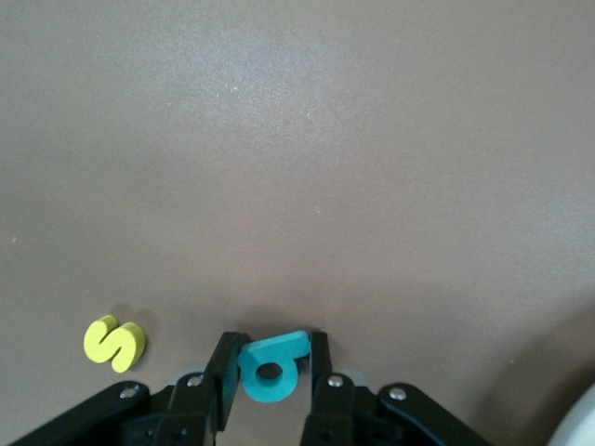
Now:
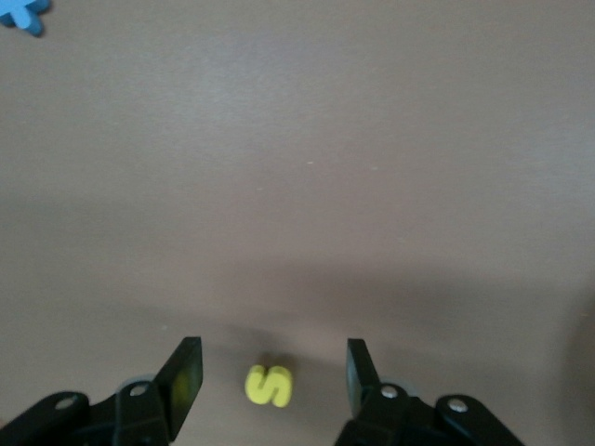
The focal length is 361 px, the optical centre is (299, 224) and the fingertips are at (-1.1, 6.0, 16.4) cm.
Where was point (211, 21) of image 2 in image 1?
out of view
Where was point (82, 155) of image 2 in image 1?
out of view
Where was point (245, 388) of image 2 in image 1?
[83, 340]
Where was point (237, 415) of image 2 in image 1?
[68, 371]
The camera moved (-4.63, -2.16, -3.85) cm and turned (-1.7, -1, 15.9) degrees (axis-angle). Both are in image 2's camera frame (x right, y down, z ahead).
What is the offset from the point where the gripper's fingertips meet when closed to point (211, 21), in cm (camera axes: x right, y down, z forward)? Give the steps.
In image 1: out of view, so can't triangulate
Depth ≈ 18.9 cm
Right of the camera = (x − centre x) × depth / focal length = (211 − 299) × 18.9 / 361 = -4.6 cm
Down from the camera = (y − centre y) × depth / focal length = (21 − 224) × 18.9 / 361 = -10.6 cm
Offset = (right, down, depth) − fingertips = (-4.6, -10.6, 18.9) − (-1.1, 6.0, 16.4) = (-3.5, -16.6, 2.5) cm
Would the fingertips close on that exact spot? no
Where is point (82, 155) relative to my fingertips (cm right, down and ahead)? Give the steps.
In image 1: out of view, so can't triangulate
Depth ≈ 20.1 cm
Right of the camera ≈ -12.3 cm
Down from the camera ≈ -3.9 cm
Offset = (right, down, depth) − fingertips = (-12.3, -3.9, 20.1) − (-1.1, 6.0, 16.4) = (-11.2, -9.9, 3.7) cm
Would the fingertips close on that exact spot? no
